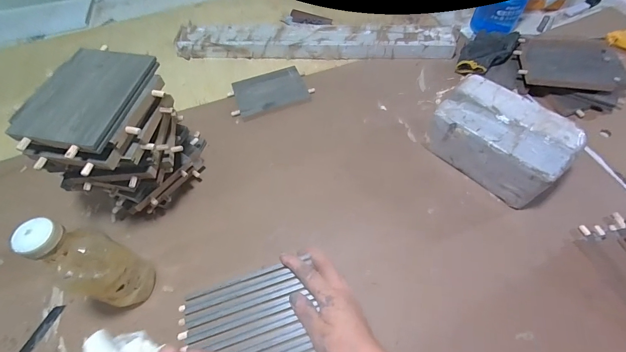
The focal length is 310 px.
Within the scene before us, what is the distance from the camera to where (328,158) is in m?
0.58

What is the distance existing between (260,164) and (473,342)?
1.447ft

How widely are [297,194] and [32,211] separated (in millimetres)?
485

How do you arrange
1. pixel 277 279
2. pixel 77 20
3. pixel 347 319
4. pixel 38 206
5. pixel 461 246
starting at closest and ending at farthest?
1. pixel 347 319
2. pixel 277 279
3. pixel 461 246
4. pixel 38 206
5. pixel 77 20

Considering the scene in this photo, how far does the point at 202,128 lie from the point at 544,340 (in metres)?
0.68

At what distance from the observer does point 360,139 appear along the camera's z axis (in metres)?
0.61

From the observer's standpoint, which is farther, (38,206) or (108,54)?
(38,206)

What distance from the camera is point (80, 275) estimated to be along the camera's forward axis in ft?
1.14

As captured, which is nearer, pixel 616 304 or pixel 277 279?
pixel 277 279

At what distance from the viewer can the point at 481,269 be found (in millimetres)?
461

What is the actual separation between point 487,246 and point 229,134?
51.2 centimetres

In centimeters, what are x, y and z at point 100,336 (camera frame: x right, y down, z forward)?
(-20.3, 15.3, 29.1)

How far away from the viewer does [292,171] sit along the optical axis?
0.57 meters

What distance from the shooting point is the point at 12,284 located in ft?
1.62

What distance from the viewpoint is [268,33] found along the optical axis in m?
0.75

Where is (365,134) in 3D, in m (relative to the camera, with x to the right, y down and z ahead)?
(0.106, -0.083, 0.613)

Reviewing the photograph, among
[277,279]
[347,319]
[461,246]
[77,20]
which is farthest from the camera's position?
[77,20]

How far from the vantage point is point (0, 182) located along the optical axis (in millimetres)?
593

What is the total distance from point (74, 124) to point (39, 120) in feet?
0.15

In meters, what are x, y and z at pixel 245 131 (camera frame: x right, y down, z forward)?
(-0.141, -0.094, 0.637)

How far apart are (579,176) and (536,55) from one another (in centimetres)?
27.3

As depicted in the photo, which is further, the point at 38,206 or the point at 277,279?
the point at 38,206

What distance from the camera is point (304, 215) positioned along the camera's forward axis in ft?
1.75
